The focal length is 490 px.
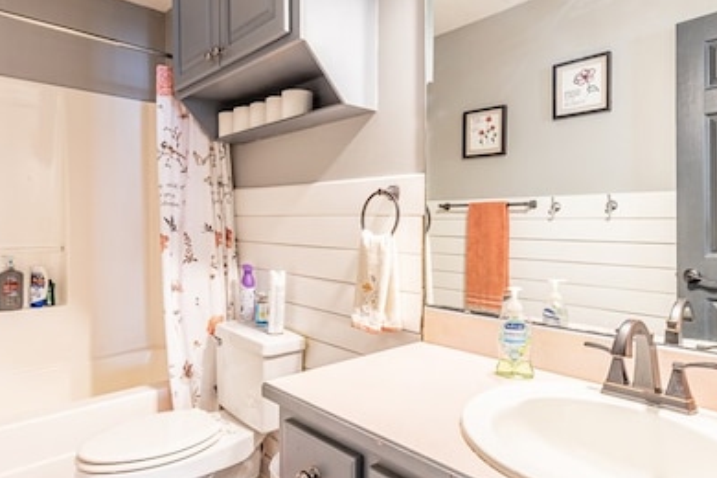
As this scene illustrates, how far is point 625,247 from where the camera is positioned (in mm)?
1085

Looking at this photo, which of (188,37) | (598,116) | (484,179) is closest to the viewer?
(598,116)

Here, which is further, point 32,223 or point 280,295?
point 32,223

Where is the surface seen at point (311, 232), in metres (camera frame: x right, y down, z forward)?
(-0.18, -0.03, 1.86)

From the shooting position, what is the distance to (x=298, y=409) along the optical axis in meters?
1.03

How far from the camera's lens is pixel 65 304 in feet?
8.08

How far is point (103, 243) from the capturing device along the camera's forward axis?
2.57 metres

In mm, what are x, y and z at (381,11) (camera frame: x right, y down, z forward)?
(76, -734, 1557)

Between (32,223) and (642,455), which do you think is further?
(32,223)

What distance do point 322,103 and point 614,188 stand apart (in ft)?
3.37

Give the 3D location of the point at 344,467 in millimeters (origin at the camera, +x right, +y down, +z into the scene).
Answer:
(-25, 425, 922)

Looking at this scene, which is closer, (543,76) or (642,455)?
(642,455)

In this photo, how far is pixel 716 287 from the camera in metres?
0.95

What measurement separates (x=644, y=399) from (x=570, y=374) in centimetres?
22

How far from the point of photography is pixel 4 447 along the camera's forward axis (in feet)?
5.87

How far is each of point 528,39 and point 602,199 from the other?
47 cm

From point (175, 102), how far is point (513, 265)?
1595 millimetres

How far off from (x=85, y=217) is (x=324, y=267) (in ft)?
4.81

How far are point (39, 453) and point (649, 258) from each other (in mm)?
2135

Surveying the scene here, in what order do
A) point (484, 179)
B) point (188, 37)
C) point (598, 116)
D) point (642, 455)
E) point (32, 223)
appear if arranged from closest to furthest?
point (642, 455) → point (598, 116) → point (484, 179) → point (188, 37) → point (32, 223)

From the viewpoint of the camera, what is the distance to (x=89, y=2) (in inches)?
99.3

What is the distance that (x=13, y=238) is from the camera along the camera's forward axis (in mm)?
2340

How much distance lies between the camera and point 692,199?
3.21ft
